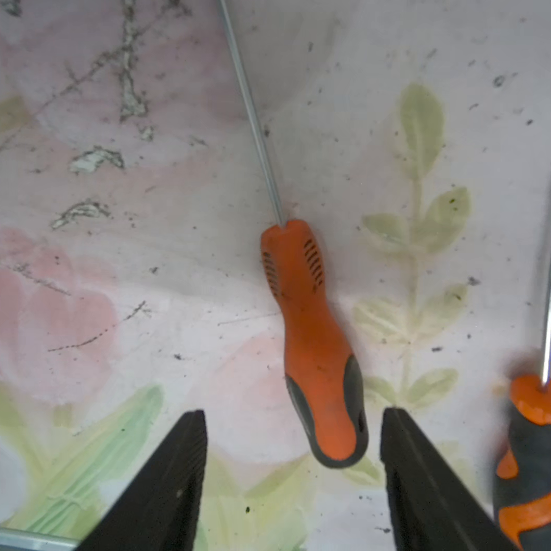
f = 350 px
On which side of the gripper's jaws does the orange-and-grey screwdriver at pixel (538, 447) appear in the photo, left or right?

right

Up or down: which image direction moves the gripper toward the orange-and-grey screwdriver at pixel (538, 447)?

down

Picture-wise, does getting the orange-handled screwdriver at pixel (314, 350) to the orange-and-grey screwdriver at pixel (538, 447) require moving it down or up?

down

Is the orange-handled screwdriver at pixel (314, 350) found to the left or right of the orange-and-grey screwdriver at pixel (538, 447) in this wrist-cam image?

left

